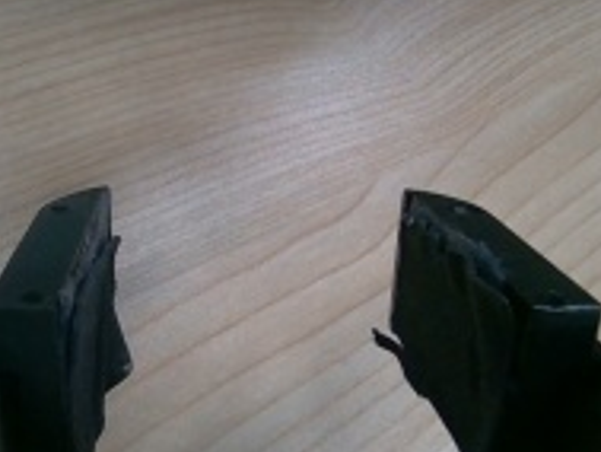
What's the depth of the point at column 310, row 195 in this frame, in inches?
6.2in.

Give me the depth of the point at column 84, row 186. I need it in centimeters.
13.4cm.

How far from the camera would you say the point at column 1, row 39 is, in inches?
5.3in.

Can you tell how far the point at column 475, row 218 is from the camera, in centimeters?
9.7cm.

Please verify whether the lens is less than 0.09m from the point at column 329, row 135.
No.

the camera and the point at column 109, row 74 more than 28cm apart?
No.

